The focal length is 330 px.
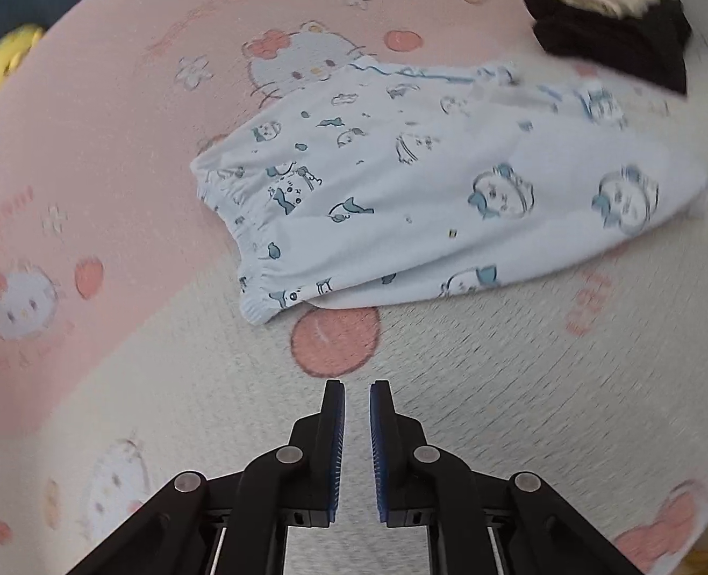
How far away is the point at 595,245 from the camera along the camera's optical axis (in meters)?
0.130

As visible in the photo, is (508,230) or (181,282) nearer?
(508,230)

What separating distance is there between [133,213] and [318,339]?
1.195 ft

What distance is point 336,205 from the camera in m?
0.212

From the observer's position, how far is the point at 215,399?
18.0 centimetres

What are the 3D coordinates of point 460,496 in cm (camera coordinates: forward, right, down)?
(6.1, 2.4, 4.7)

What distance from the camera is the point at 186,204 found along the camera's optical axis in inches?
14.26

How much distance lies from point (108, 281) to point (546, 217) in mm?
498

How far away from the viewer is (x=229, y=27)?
33.8 centimetres

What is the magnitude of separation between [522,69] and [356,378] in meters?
0.342

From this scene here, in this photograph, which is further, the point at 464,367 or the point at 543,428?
the point at 464,367

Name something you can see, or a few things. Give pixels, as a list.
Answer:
- yellow toy (2,63)

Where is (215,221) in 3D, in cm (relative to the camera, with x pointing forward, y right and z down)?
(30.9, -13.9, -6.7)

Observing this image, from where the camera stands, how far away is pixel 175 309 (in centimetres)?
25.4

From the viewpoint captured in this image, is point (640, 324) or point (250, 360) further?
point (250, 360)

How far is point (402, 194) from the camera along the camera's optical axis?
19.6cm

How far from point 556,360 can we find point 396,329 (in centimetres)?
7.6

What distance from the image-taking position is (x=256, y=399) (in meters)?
0.169
